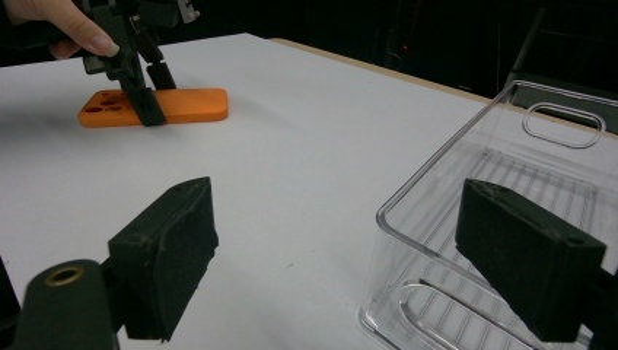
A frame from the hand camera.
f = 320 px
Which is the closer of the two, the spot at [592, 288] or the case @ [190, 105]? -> spot at [592, 288]
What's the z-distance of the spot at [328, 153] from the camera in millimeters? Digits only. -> 308
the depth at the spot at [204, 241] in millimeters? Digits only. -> 85
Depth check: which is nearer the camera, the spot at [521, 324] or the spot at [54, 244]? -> spot at [521, 324]
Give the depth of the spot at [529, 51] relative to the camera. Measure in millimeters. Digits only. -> 1423
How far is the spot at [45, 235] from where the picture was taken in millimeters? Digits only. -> 208
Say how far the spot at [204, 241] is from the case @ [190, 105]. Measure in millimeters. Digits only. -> 306
